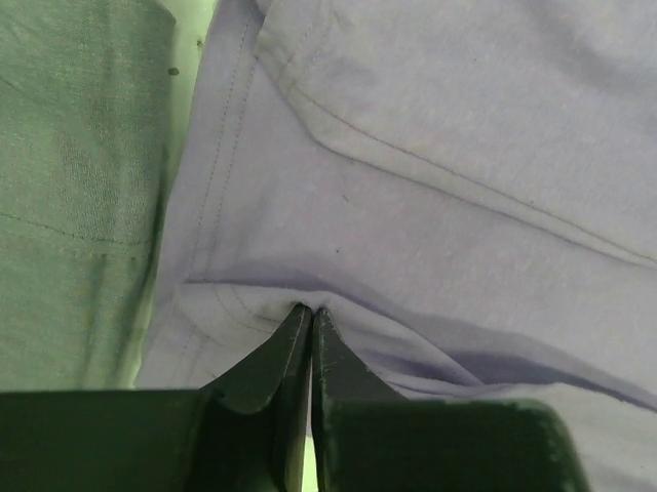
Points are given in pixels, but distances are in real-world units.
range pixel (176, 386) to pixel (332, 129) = 13.0 cm.
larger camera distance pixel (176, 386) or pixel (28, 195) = Pixel (176, 386).
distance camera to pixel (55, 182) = 13.9 cm.
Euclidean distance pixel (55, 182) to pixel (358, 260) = 11.7 cm.
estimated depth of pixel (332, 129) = 15.8 cm.
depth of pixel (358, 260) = 17.2 cm.
